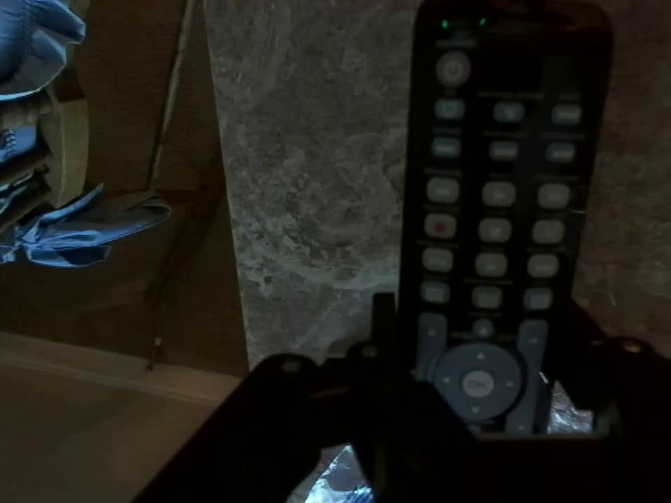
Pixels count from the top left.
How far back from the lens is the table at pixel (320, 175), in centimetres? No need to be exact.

28

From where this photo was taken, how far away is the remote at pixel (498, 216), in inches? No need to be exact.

5

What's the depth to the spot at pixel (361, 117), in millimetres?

256

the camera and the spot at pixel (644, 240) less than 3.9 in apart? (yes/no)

no

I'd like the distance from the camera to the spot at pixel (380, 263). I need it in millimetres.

281

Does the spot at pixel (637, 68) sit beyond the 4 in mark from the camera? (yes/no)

yes

